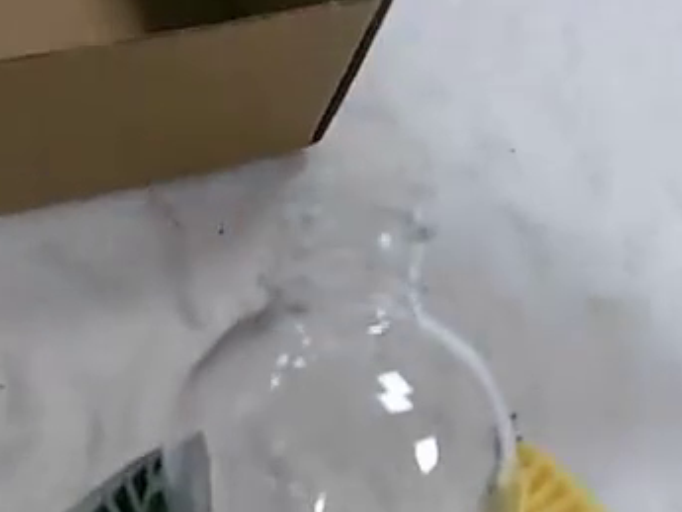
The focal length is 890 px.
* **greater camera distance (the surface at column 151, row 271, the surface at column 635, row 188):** the surface at column 635, row 188
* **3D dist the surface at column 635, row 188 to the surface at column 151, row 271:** 136 millimetres
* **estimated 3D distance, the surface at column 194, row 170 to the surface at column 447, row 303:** 68 millimetres
